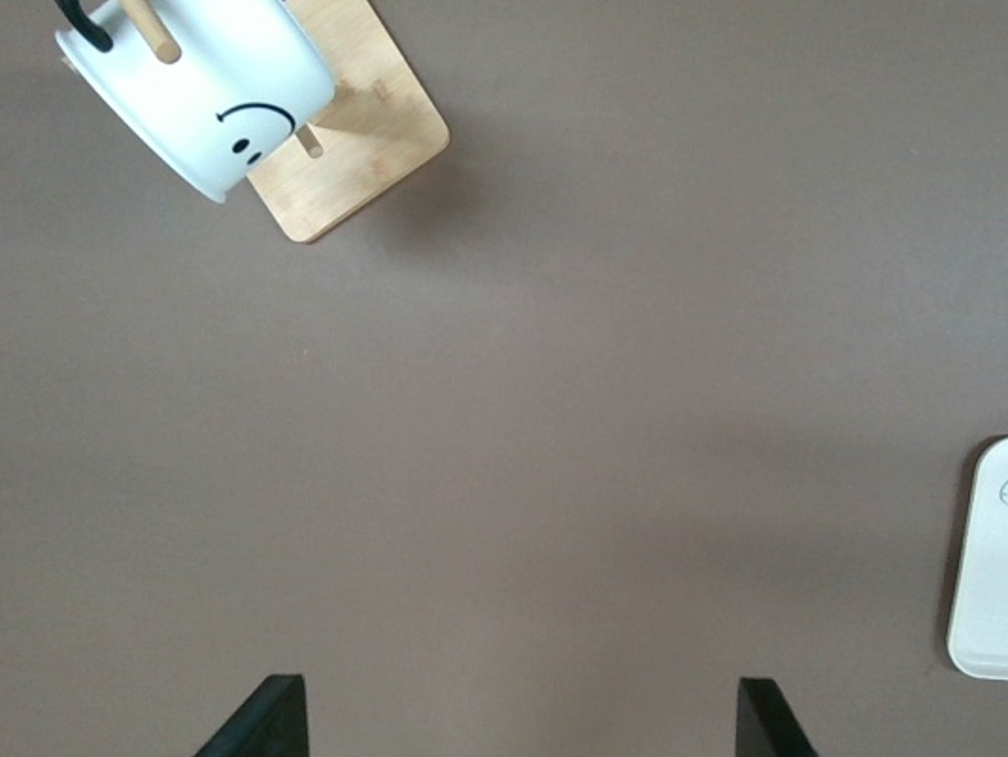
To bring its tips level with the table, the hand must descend 0.478 meters.
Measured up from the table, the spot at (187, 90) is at 0.290 meters.
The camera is 0.630 meters above the table.
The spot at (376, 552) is 0.000 meters above the table.
